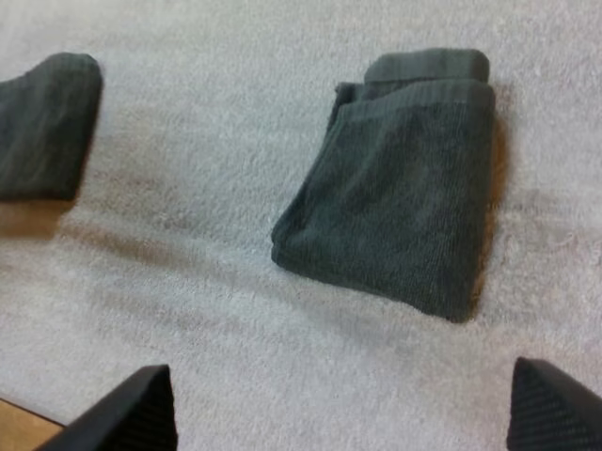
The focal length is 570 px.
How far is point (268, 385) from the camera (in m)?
0.366
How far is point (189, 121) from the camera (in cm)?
47.0
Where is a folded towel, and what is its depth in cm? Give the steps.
Location: (404, 189)
Opposite edges: (365, 290), (440, 47)
Size in pixels = sqrt((440 - 365)^2 + (290 - 47)^2) = 254 px
True size: about 15.3 cm
Distance = focal length * true size / size in pixels = 570 * 15.3 / 254 = 34.3 cm
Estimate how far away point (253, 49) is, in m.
0.457
